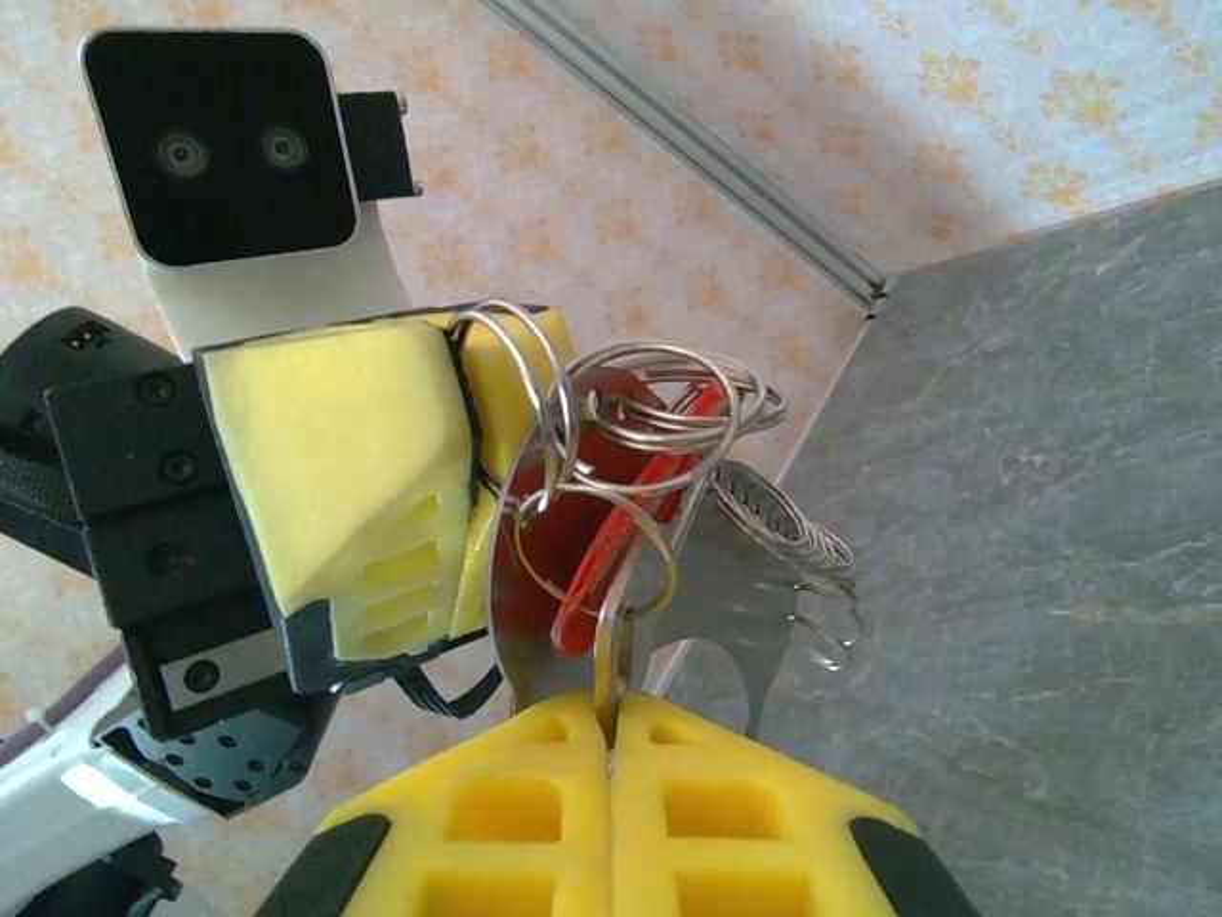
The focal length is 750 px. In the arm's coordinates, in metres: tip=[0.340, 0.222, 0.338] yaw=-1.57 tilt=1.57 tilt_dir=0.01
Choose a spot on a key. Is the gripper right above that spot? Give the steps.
Key: at (615, 501)
Spot straight below the gripper: (621, 733)
Error right in the picture ≈ 0.018 m
Error up in the picture ≈ 0.018 m
Picture right, in the arm's axes = (cos(yaw), sin(yaw)) = (cos(-1.57), sin(-1.57)) = (0.001, -1.000)
Picture up, in the arm's axes = (-sin(yaw), cos(yaw)) = (1.000, 0.001)
Move = error right × picture right + error up × picture up = 0.018 × (0.001, -1.000) + 0.018 × (1.000, 0.001) = (0.018, -0.018) m
Goal = tip + move = (0.340, 0.222) + (0.018, -0.018) = (0.358, 0.204) m
Length of the move = √(0.018² + (-0.018)²) = 0.025 m
Lined up (within 0.02 m)? 0.025 ≥ 0.02, so no
